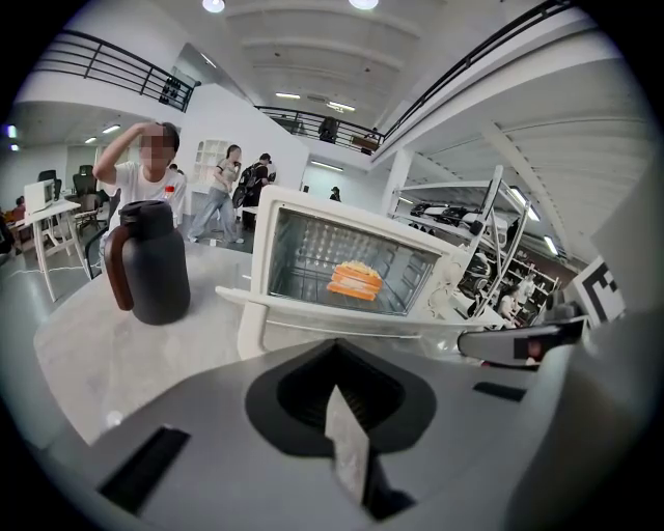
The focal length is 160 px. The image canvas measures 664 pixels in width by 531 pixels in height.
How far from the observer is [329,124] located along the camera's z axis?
3976 millimetres

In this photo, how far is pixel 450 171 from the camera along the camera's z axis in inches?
110.74

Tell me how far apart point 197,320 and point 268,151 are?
12.551 ft

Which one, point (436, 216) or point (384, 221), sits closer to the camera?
point (384, 221)

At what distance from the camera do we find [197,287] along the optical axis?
1.055 feet

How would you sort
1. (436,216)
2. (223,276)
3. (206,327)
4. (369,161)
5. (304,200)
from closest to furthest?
(304,200), (206,327), (223,276), (436,216), (369,161)

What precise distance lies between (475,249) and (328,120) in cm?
549.8

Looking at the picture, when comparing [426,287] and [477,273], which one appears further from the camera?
[477,273]

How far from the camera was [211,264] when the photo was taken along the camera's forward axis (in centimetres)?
42.8

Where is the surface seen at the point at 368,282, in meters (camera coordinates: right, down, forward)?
(0.077, 0.043, 0.331)

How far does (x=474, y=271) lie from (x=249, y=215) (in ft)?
12.375

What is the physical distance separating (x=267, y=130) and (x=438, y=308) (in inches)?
164.77

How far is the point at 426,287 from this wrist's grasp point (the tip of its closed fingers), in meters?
0.273

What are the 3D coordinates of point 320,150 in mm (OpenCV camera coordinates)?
(-400, -3412, 4127)

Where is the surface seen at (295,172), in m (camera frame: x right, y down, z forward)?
(-0.851, -2.021, 3.145)

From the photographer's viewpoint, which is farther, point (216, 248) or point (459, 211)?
point (459, 211)

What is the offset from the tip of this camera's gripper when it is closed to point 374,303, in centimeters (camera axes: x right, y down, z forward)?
(9.5, 4.9, 26.8)

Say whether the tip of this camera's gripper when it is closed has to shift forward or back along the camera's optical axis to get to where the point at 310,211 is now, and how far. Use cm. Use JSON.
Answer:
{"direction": "forward", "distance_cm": 10.5}

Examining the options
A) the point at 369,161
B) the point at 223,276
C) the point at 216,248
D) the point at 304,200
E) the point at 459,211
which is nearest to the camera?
the point at 304,200

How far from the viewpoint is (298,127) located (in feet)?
12.704

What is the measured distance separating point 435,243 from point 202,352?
454 millimetres

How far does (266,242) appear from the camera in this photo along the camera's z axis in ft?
0.732

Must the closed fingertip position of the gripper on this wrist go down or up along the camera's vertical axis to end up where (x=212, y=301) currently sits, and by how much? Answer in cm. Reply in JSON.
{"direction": "down", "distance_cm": 3.7}

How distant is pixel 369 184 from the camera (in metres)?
4.896

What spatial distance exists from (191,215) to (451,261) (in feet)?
14.821

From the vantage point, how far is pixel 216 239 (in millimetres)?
2252

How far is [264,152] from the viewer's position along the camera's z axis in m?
2.833
